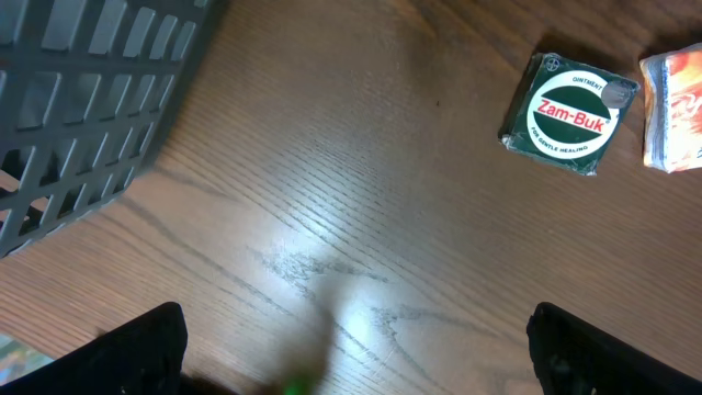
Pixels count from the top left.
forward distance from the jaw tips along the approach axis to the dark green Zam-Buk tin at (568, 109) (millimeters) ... 159
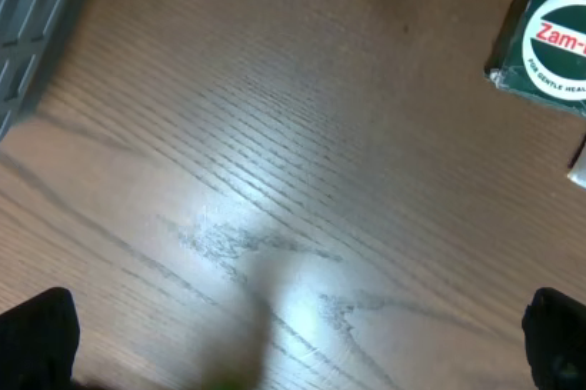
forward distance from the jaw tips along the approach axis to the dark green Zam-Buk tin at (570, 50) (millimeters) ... 158
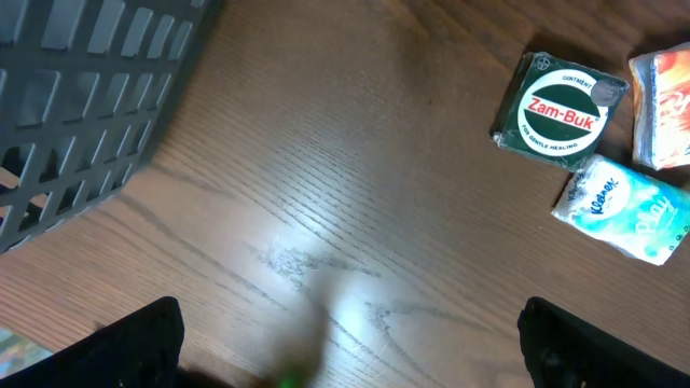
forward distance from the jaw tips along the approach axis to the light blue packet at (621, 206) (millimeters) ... 136
